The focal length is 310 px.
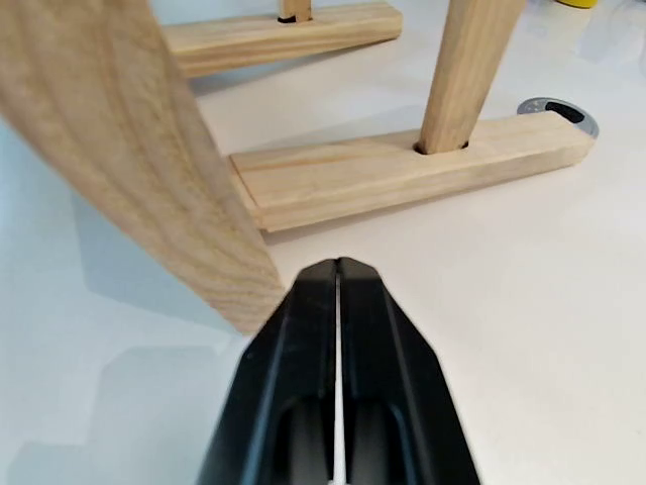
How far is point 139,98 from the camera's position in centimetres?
6.9

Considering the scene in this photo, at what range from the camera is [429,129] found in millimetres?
162

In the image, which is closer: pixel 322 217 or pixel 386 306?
pixel 386 306

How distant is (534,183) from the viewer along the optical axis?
0.195 m

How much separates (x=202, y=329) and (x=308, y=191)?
7.7cm

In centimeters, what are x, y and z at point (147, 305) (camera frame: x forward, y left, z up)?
(13.7, 8.1, -2.2)

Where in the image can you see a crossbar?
(468, 72)

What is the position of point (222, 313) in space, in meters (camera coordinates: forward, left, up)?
(0.123, 0.043, -0.023)

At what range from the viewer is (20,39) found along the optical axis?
2.15 inches

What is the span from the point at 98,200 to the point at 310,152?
0.335ft

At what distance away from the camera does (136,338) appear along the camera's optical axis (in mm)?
129

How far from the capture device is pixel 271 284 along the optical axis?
0.123 metres

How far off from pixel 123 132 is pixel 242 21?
0.780 feet

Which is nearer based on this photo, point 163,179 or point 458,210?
point 163,179

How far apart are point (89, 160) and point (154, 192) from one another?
1.5 cm

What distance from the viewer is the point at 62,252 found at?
149 millimetres

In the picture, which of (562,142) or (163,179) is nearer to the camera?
(163,179)

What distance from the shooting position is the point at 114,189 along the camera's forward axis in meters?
0.075

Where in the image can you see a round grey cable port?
(550, 105)
